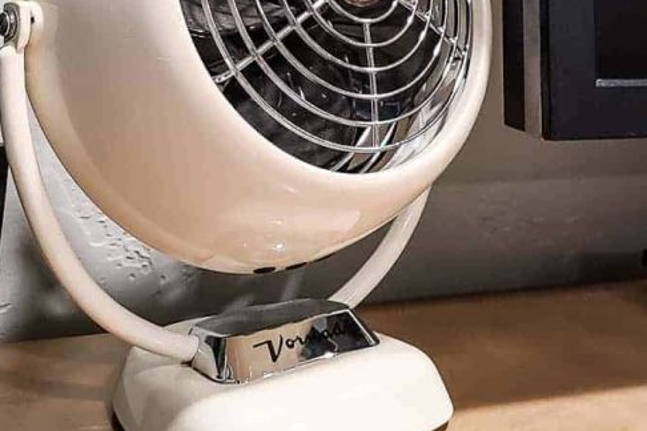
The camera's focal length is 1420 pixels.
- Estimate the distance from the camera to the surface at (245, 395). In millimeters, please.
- About 497 mm
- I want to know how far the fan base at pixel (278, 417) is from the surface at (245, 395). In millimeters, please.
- About 14 mm
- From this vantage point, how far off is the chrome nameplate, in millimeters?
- About 524 mm
